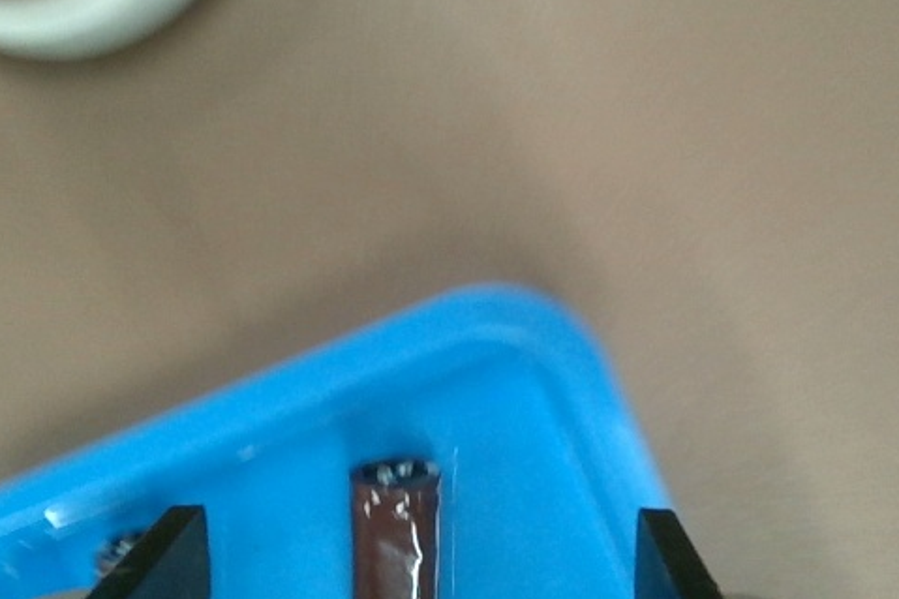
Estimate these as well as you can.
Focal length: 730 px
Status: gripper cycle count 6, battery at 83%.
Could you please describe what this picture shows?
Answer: A close view from above shows the corner of a blue tray holding a shiny dark brown cylindrical object, with black gripper fingers at the bottom edge and part of a pale rounded object at the top left.
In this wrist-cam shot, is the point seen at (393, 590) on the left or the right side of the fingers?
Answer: left
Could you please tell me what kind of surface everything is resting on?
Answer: A plain brownish-beige surface
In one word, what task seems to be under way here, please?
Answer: Grasping
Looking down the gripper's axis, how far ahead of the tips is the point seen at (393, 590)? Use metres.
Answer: 0.048 m
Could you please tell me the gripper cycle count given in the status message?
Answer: The gripper cycle count is 6.
